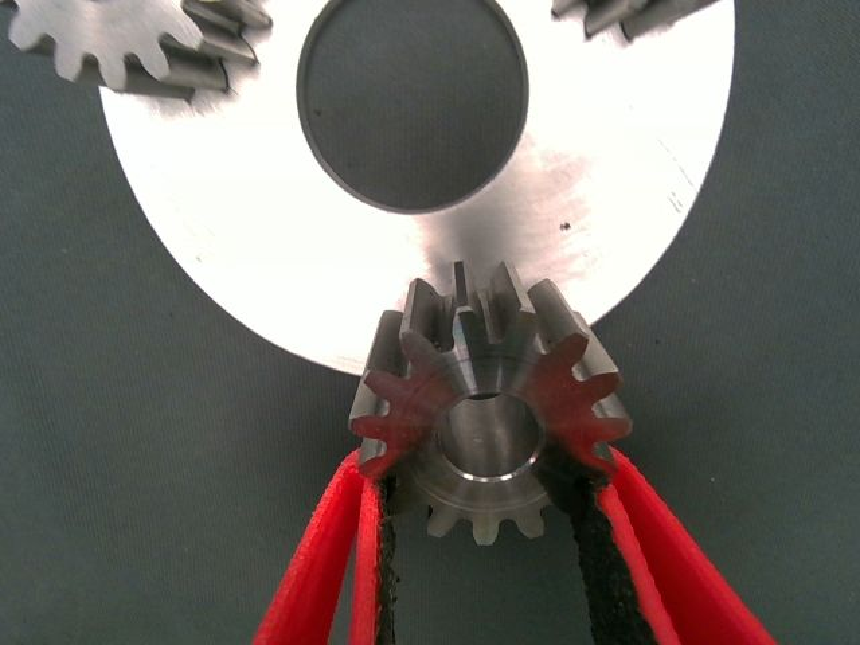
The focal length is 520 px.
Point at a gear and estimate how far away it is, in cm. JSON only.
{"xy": [488, 376], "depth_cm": 7.4}
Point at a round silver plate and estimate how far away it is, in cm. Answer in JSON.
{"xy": [589, 200], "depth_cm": 11.8}
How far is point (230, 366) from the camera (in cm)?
14.3
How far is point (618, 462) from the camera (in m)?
0.079
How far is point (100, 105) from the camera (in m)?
0.120
